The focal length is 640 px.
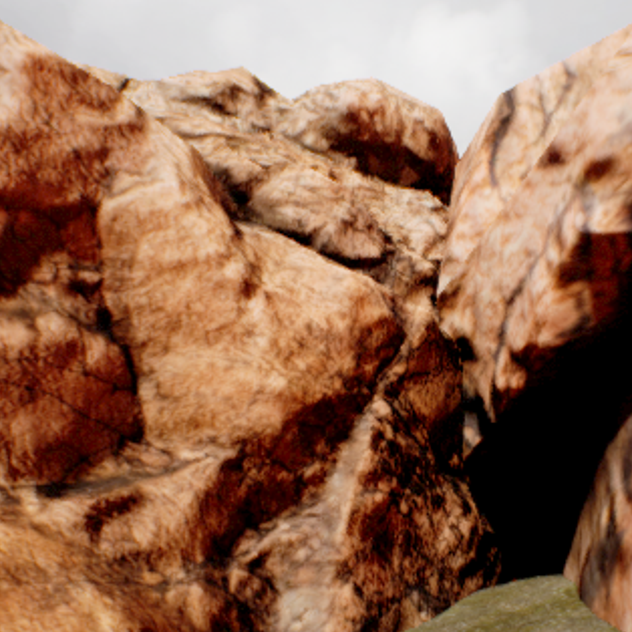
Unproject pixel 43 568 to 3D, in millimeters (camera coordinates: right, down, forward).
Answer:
(-2671, 2576, 6842)

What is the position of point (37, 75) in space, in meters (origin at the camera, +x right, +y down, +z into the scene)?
(-3.03, -2.65, 8.57)

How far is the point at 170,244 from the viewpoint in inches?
346

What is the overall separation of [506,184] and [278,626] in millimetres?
7635

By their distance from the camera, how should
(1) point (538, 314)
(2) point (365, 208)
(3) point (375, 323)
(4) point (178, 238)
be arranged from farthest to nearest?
(2) point (365, 208) > (3) point (375, 323) > (4) point (178, 238) > (1) point (538, 314)

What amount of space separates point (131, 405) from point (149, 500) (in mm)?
1245

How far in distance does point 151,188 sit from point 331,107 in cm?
593

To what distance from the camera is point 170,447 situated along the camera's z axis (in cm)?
862

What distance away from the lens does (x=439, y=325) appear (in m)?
10.7

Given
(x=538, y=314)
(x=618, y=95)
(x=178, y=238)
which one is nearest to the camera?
(x=618, y=95)

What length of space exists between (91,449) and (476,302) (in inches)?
232

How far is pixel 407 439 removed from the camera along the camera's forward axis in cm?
985

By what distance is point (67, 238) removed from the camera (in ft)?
27.6

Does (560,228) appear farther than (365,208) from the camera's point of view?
No

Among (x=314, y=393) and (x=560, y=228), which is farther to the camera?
(x=314, y=393)

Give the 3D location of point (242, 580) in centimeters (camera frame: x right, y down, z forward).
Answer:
(-96, 358, 862)

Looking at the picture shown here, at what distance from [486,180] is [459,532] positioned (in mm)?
6036

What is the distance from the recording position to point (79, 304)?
846 centimetres

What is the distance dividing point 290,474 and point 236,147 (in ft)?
18.8

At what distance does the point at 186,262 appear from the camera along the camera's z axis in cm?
878

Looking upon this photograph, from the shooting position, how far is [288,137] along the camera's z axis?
44.9ft

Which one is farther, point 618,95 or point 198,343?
point 198,343

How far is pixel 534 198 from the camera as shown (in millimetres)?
8615
